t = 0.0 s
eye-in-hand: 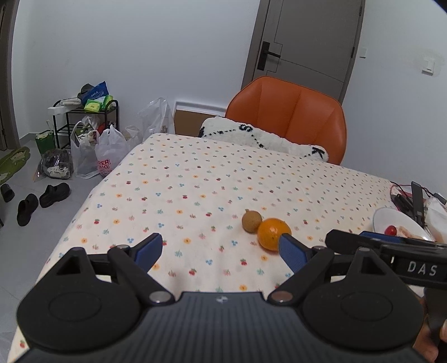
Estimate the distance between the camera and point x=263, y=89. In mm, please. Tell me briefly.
About 758 millimeters.
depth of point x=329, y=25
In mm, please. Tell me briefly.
1118 millimeters from the camera.
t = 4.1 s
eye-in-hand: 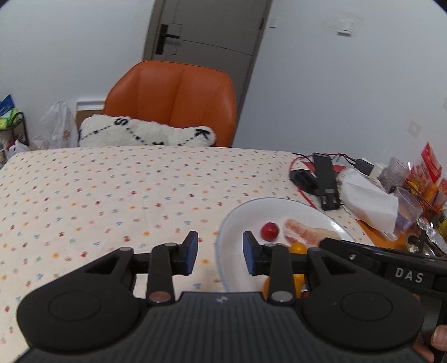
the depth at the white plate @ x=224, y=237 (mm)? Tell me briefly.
Looks like 215 millimeters.
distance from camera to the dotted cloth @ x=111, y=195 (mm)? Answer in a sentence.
It's 271 millimeters away.
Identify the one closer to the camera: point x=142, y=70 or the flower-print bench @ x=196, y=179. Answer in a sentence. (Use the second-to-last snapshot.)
The flower-print bench @ x=196, y=179 is the nearer one.
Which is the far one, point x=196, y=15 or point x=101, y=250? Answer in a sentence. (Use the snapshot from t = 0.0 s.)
It would be point x=196, y=15.
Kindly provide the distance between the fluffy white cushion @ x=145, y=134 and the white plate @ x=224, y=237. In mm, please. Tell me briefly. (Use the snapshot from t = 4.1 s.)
Around 515 millimeters.
